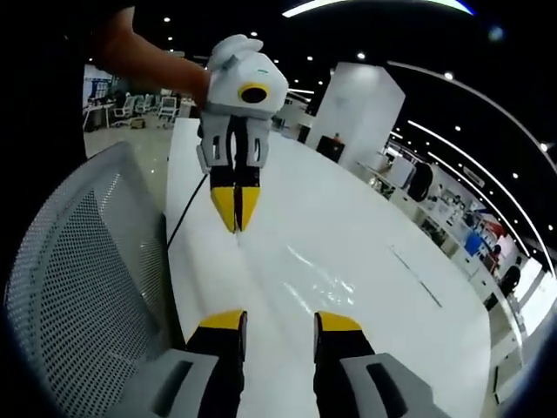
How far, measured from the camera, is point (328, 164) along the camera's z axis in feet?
4.22

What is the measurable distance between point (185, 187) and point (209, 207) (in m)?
0.10

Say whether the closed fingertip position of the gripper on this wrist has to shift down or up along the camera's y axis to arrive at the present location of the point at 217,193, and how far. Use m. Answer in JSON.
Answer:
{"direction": "up", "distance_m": 0.084}

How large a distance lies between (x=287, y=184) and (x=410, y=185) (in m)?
2.29

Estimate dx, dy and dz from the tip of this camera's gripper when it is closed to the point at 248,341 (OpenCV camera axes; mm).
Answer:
(-47, 85, 55)

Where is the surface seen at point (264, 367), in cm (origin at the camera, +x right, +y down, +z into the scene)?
(-1.7, 16.4, 16.0)

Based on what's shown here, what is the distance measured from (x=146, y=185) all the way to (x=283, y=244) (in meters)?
0.28

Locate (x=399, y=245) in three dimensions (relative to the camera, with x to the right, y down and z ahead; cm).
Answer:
(44.2, 8.1, 56.6)

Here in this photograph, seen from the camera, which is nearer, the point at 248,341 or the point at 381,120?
the point at 248,341

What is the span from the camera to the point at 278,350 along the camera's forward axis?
184 mm

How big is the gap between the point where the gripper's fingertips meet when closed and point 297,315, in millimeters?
132

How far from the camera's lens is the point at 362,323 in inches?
9.92

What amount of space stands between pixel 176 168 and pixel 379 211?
2.828 ft

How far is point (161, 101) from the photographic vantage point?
3.35 metres

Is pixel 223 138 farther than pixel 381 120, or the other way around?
pixel 381 120

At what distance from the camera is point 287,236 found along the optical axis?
0.38 m

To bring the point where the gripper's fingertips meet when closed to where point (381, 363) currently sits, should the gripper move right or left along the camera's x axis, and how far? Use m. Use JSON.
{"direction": "right", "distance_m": 0.029}

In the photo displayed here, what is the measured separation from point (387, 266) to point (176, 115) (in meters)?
5.49

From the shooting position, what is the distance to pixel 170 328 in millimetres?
165

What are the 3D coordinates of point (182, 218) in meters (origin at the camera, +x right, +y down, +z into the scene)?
(-0.178, -0.009, 0.306)

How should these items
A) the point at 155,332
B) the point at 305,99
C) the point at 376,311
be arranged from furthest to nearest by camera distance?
the point at 305,99
the point at 376,311
the point at 155,332

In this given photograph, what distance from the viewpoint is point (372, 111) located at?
7.091ft

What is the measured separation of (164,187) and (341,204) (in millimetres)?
584

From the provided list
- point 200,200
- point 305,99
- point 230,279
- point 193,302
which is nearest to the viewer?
point 193,302

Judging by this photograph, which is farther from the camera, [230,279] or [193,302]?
[230,279]

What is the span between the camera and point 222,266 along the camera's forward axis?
261 mm

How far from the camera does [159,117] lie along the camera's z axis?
3499 millimetres
